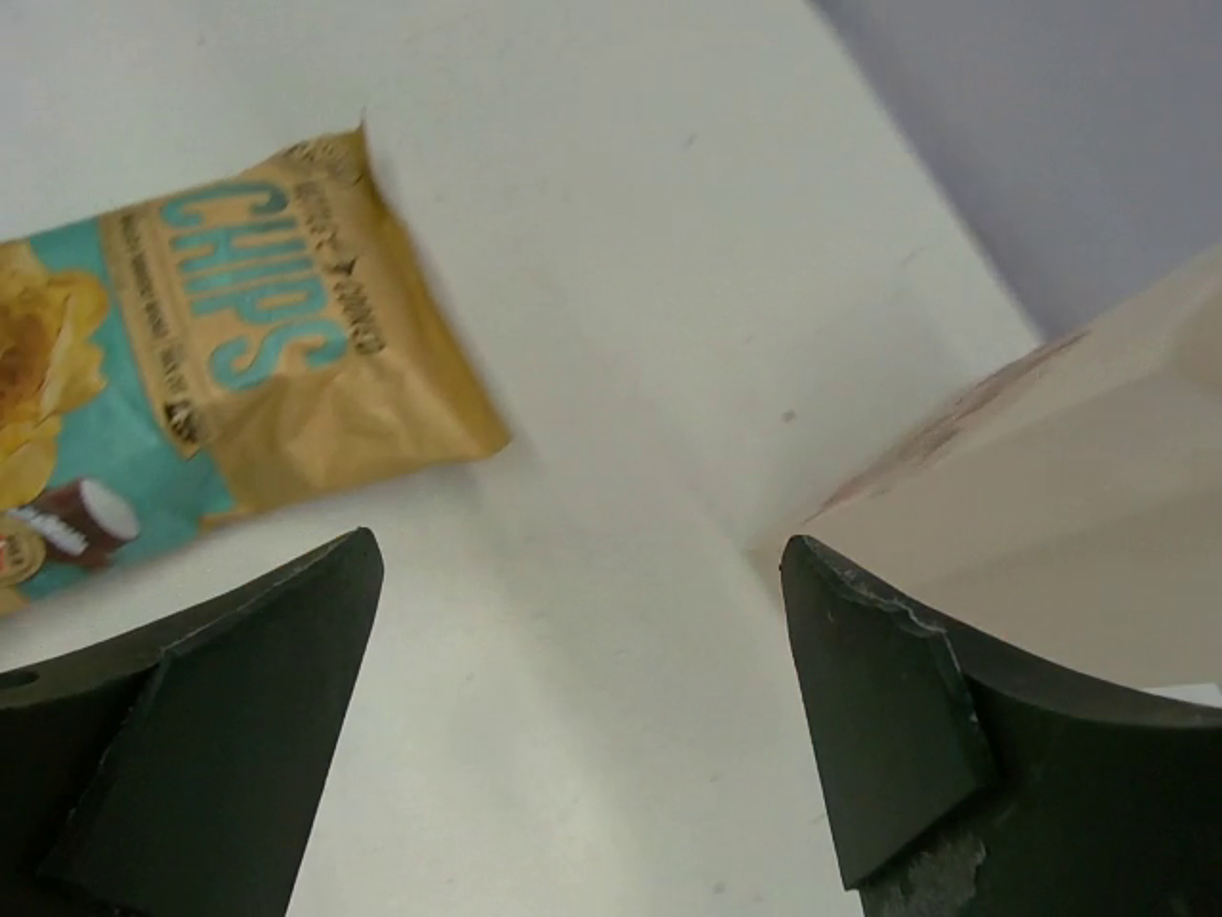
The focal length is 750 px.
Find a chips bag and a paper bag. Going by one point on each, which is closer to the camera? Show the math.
Chips bag: pixel (210, 362), depth: about 30.1 cm
Paper bag: pixel (1072, 499), depth: about 22.2 cm
Depths: 22.2 < 30.1
Closer to the camera: paper bag
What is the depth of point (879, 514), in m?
0.307
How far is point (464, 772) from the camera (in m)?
0.365
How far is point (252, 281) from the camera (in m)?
0.318
